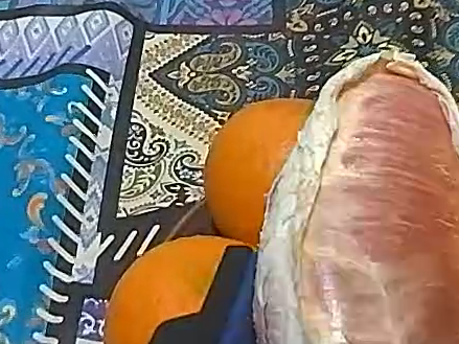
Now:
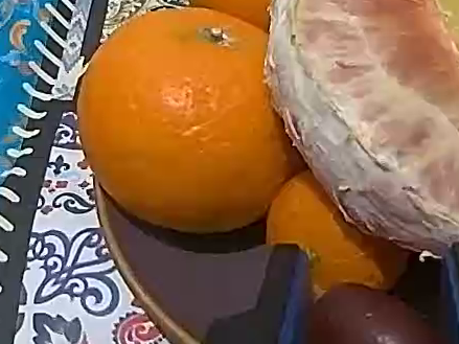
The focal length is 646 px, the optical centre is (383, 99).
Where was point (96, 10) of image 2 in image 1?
[111, 180]
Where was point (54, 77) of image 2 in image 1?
[74, 256]
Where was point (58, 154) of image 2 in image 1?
out of view
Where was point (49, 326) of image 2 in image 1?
out of view
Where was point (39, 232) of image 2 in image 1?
out of view
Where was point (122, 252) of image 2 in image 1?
out of view
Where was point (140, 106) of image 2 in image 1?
out of view
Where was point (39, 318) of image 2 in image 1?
out of view
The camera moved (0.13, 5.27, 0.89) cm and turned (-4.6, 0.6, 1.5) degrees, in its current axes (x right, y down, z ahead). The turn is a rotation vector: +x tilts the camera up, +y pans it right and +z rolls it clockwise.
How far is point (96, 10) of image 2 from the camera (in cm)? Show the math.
In image 1: (111, 180)
Lens distortion: too large to triangulate
Depth ≈ 24.2 cm
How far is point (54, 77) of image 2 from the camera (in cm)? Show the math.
In image 1: (74, 256)
Lens distortion: too large to triangulate
Depth ≈ 21.1 cm
